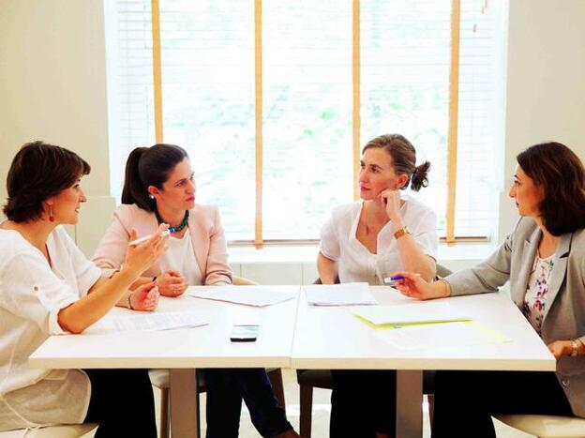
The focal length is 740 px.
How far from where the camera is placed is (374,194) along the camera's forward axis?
287 cm

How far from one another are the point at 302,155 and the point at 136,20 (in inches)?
44.1

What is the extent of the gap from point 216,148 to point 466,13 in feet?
4.91

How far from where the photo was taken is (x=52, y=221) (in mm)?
2166

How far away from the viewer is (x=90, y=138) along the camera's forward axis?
12.2ft

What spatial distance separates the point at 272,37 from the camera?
3.87m

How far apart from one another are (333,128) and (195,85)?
30.0 inches

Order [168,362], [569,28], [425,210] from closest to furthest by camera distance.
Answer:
[168,362] → [425,210] → [569,28]

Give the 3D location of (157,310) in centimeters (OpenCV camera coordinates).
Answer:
(-41, 28, 227)

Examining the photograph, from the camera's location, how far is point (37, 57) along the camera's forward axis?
366 cm

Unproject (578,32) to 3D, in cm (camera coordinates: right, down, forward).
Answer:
(142, -92, 367)

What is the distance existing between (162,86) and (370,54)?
110cm

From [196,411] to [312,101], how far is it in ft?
7.37

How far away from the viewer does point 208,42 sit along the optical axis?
387 centimetres

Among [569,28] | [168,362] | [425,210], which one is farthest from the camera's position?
[569,28]

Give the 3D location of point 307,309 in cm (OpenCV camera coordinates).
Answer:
(5, 28, 226)

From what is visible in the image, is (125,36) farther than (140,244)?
Yes

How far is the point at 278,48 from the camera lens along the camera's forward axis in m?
3.88

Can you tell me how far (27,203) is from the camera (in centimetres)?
208

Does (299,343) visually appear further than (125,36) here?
No

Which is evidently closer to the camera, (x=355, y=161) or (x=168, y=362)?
(x=168, y=362)

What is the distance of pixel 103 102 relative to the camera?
12.2 ft

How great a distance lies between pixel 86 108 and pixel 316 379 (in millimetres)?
1992
